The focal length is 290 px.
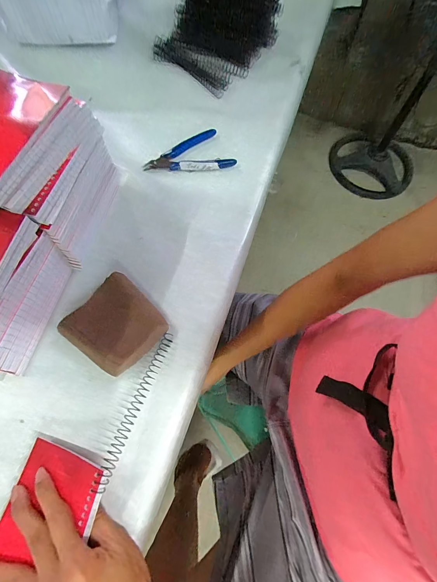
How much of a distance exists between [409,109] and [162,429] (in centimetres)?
179.1

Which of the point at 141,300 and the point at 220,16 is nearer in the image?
the point at 141,300

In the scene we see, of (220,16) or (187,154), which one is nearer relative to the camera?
(187,154)

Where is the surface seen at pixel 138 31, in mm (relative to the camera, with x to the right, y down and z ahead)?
(-140, -455, 514)

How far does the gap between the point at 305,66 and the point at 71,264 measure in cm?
50.8

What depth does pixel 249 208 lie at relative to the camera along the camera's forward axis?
0.394 metres

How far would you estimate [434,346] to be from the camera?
226 mm

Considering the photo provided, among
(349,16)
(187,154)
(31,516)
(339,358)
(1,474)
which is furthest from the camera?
(349,16)

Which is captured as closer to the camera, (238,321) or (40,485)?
(40,485)

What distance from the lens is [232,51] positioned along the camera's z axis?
511 millimetres

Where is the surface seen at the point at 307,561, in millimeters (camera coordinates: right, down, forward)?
(104, 316, 342)

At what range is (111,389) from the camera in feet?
1.002

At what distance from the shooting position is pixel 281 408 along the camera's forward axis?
0.434 m

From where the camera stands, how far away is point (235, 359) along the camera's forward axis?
0.447 meters

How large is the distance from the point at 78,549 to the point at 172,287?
0.245m

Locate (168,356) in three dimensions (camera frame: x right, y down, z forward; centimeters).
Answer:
(-5.5, 7.2, 31.9)

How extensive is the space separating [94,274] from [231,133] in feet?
0.965

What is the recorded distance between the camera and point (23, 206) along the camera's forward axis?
10.42 inches

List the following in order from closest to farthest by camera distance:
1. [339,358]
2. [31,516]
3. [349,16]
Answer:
[31,516]
[339,358]
[349,16]

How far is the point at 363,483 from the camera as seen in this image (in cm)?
29.2

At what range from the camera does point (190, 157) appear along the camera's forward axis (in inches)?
16.36

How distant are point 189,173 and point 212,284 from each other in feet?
0.565

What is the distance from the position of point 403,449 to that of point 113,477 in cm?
25.9
